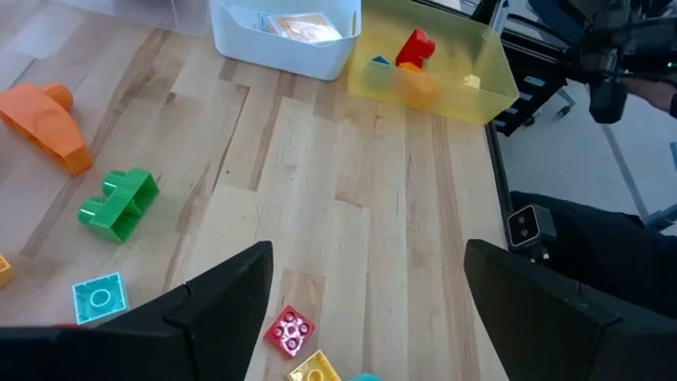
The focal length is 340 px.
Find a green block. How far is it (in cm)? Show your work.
Location: (111, 213)
Endpoints: (97, 232), (140, 169)
Size in the image = √((140 − 97)² + (232 − 169)²) = 76 px
Physical size ≈ 6.5 cm
Distance = focal length × physical size ÷ size in the image = 340 × 6.5 ÷ 76 = 29.1 cm
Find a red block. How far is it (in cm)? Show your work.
Location: (290, 331)
Endpoints: (275, 321), (303, 342)
Size in the image = √((303 − 275)² + (342 − 321)²) = 35 px
Physical size ≈ 3.0 cm
Distance = focal length × physical size ÷ size in the image = 340 × 3.0 ÷ 35 = 29.1 cm
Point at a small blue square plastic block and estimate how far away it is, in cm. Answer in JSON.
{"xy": [99, 300], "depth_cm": 26.6}
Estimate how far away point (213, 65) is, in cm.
45.4
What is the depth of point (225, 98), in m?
0.43
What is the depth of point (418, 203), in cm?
43.0
